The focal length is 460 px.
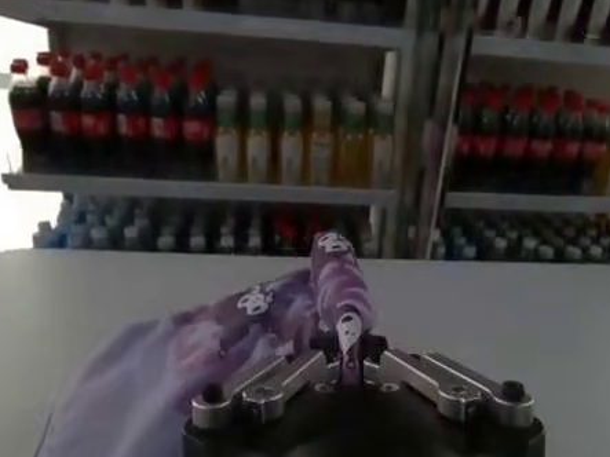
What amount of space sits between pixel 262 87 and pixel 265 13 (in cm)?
22.6

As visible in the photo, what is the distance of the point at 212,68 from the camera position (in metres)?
1.280

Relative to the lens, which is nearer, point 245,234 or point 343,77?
point 245,234

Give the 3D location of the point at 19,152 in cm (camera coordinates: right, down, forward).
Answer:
(-68.9, -18.5, 111.6)

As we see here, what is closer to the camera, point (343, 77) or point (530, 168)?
point (530, 168)

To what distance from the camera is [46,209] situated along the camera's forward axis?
169.2 cm

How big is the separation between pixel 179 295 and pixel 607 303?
47.5 centimetres

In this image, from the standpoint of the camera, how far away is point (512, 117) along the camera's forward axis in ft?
3.533

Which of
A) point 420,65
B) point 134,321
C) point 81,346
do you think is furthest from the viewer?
point 420,65

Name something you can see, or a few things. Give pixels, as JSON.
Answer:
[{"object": "cloth", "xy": [168, 365]}]

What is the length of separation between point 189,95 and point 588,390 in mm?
902

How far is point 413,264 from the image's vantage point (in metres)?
0.558

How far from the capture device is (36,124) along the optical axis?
3.266 ft

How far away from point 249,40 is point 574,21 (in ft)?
2.699

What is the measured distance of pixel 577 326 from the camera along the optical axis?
0.455 meters

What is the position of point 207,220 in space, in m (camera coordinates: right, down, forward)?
(-0.265, -0.020, 1.248)

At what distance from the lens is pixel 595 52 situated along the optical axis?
3.365 ft

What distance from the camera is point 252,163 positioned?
1.055 meters
